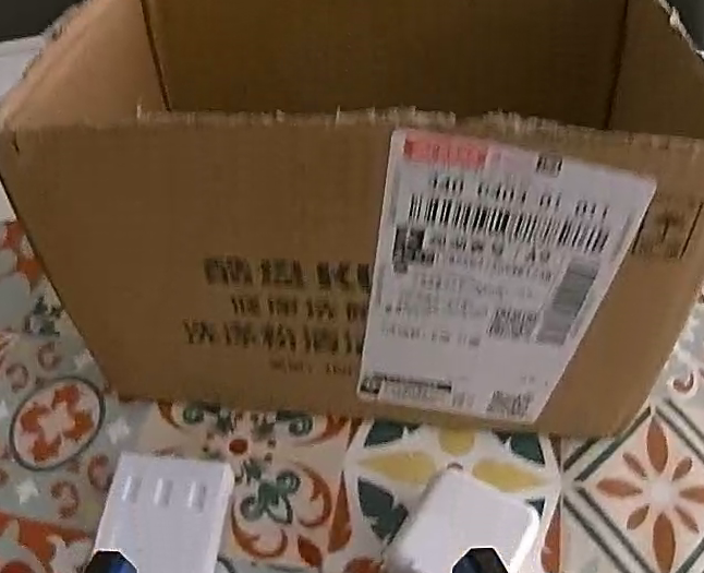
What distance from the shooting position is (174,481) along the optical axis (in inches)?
9.81

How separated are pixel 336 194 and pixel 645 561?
0.186m

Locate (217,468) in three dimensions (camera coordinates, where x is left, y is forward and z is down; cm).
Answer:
(5.2, 25.2, 7.1)

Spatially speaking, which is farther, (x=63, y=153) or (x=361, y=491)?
(x=361, y=491)

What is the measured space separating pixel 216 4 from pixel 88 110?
0.086 m

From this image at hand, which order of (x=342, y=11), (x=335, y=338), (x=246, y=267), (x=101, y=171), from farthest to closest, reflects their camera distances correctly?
(x=342, y=11) > (x=335, y=338) > (x=246, y=267) > (x=101, y=171)

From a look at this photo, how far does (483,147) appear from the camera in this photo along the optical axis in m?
0.174

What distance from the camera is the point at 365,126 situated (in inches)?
6.85

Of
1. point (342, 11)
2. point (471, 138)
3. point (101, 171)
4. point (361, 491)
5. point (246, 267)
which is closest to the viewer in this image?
point (471, 138)

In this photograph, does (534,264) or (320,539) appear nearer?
(534,264)

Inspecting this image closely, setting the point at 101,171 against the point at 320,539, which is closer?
the point at 101,171

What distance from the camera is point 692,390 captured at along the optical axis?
0.291 m

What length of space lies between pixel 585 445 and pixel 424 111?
176 mm

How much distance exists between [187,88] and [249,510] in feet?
0.699

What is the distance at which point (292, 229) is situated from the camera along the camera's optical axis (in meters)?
0.205

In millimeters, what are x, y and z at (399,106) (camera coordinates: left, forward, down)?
(-24, 329, -90)

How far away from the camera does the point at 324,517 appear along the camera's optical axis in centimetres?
25.6

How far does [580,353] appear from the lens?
0.230m

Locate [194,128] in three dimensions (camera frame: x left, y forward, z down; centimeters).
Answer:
(4.3, 18.0, -4.5)

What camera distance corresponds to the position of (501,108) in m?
0.321

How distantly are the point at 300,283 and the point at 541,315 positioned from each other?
81mm

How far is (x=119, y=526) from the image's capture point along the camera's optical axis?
23.7 cm

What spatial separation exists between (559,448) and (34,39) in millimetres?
640
